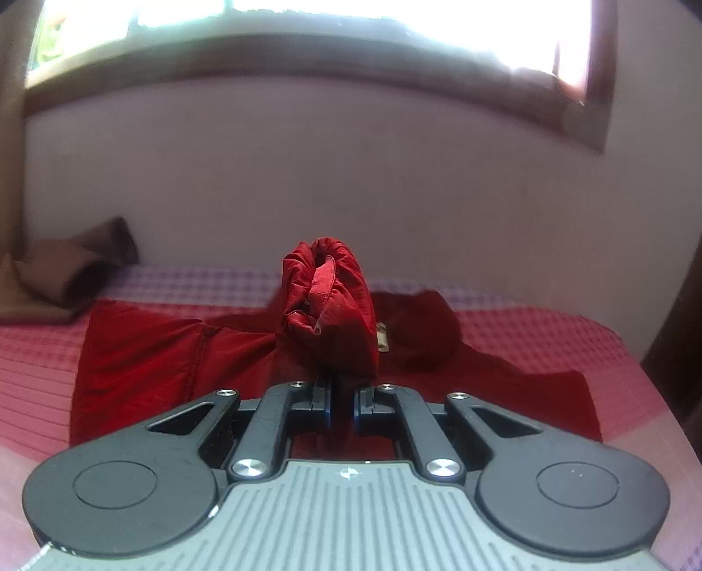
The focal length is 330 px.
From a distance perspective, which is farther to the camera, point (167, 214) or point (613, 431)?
point (167, 214)

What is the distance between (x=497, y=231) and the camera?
0.490 metres

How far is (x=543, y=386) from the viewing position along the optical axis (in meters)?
0.297

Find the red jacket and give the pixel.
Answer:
(175, 352)

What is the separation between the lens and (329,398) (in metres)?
0.101

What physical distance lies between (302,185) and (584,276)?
20.66 inches

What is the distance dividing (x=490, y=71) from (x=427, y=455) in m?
0.497

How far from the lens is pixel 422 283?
0.531 metres

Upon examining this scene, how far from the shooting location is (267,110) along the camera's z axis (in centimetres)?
42.5

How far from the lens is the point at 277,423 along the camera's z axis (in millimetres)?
77

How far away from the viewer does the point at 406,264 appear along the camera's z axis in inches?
20.57

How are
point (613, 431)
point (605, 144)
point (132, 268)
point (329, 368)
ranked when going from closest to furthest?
1. point (329, 368)
2. point (613, 431)
3. point (605, 144)
4. point (132, 268)

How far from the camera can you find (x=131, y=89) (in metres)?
0.394

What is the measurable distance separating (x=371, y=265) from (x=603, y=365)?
41.9cm

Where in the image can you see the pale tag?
[382, 339]

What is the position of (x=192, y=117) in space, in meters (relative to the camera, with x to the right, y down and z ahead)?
(-0.244, -0.262, 0.426)

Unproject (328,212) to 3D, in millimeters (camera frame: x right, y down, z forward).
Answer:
(-33, -109, 490)

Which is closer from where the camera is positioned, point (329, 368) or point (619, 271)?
point (329, 368)

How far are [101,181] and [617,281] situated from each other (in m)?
1.011
